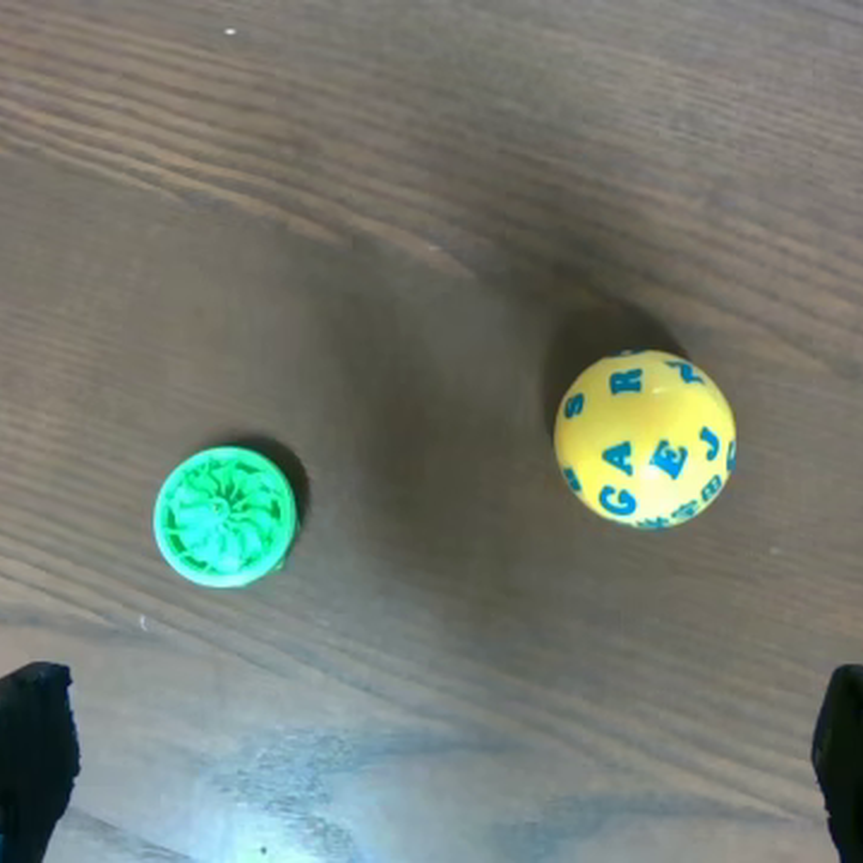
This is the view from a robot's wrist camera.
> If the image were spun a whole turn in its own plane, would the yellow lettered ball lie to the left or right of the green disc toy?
right
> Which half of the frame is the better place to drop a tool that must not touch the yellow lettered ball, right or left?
left
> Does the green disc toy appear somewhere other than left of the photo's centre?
no
